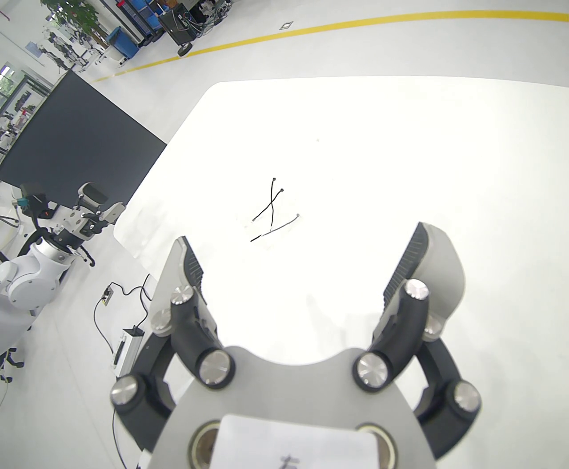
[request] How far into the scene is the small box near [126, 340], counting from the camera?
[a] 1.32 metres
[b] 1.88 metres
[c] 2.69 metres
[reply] [a]
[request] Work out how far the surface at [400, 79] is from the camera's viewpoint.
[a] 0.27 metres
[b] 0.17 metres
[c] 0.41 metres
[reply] [c]
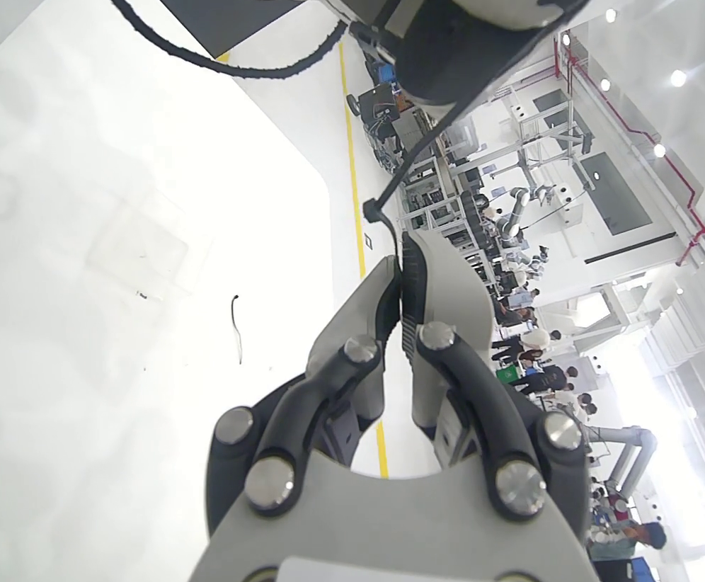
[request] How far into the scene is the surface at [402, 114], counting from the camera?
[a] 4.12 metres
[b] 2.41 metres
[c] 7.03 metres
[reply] [a]
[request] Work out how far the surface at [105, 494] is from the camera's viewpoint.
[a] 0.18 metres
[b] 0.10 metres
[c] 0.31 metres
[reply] [c]
